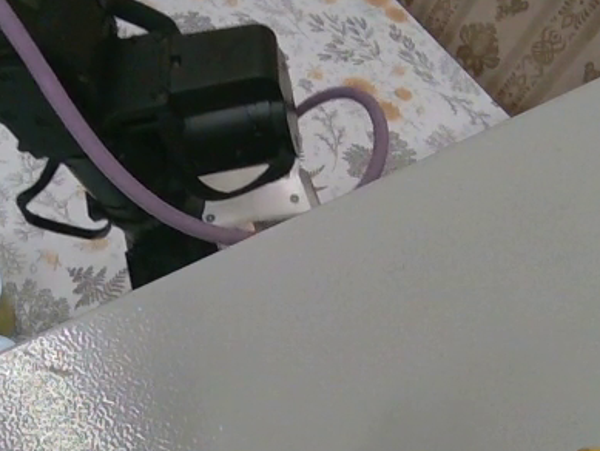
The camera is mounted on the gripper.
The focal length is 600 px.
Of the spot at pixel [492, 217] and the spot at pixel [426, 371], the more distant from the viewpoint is the spot at pixel [492, 217].
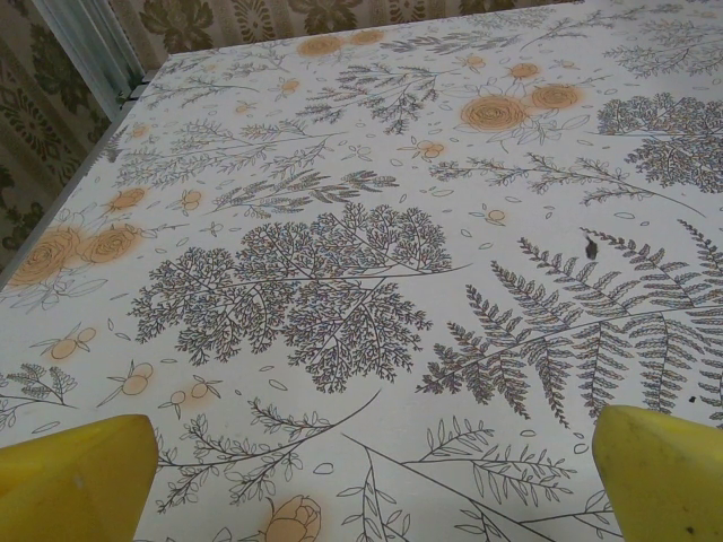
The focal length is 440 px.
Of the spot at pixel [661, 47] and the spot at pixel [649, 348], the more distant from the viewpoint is the spot at pixel [661, 47].
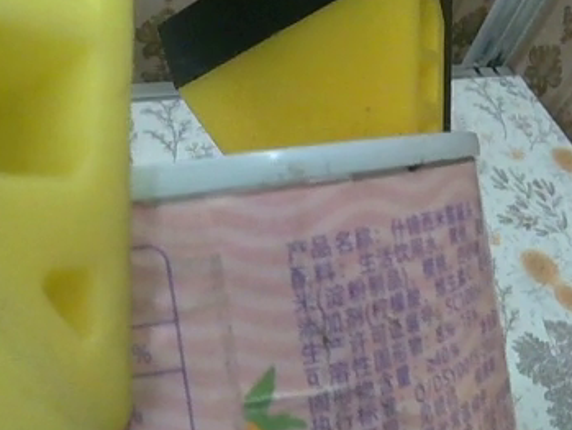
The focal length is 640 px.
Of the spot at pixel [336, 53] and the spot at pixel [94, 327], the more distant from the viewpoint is the spot at pixel [336, 53].
